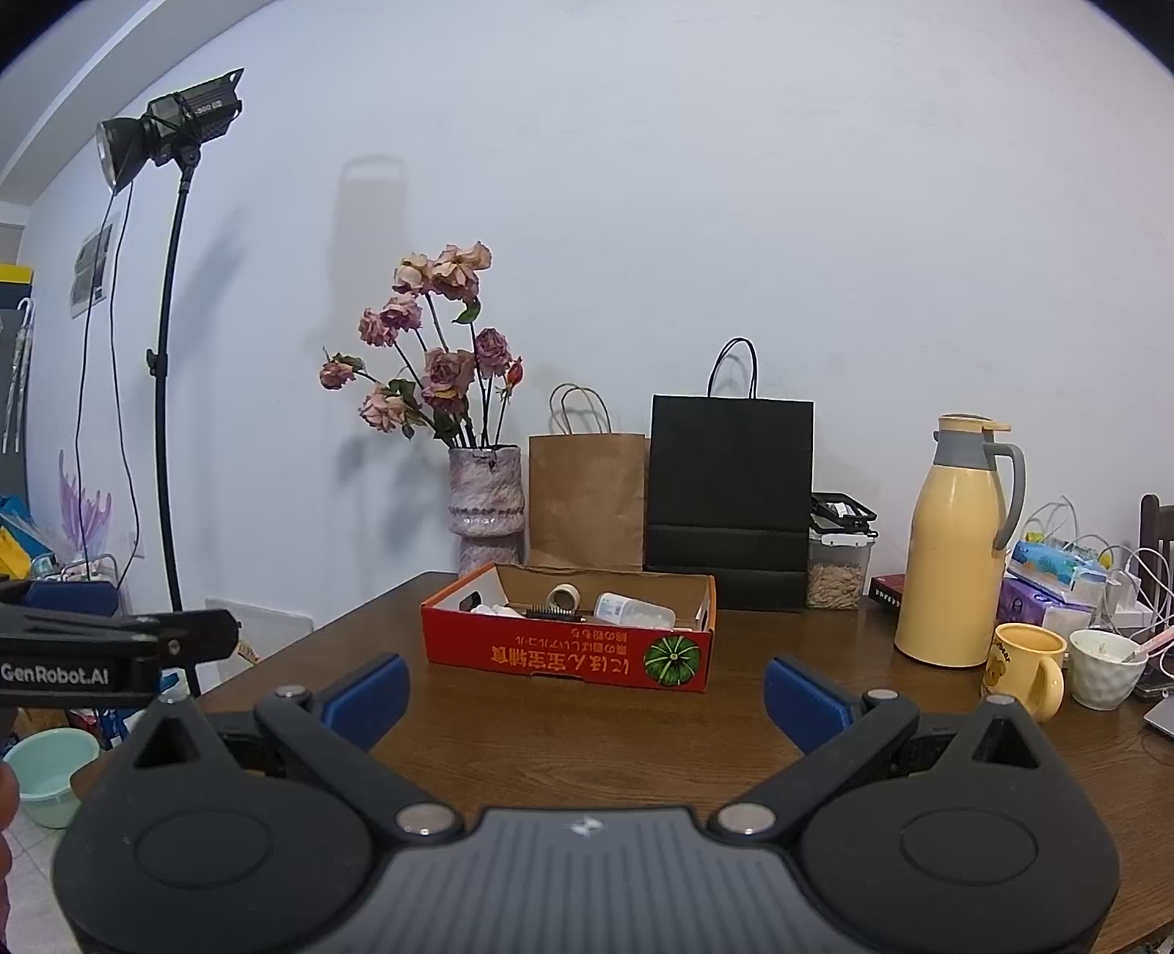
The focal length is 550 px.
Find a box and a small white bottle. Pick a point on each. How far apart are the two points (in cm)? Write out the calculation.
Box: pixel (588, 650), depth ≈ 56.6 cm
Small white bottle: pixel (621, 610), depth ≈ 62.0 cm
Offset across the image ≈ 5.1 cm
Depth offset = 62.0 − 56.6 = 5.4 cm
Distance = √(offset across the image² + depth offset²) = √(5.1² + 5.4²) = 7.4 cm
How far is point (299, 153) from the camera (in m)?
0.965
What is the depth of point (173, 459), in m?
1.191
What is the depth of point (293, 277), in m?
1.021
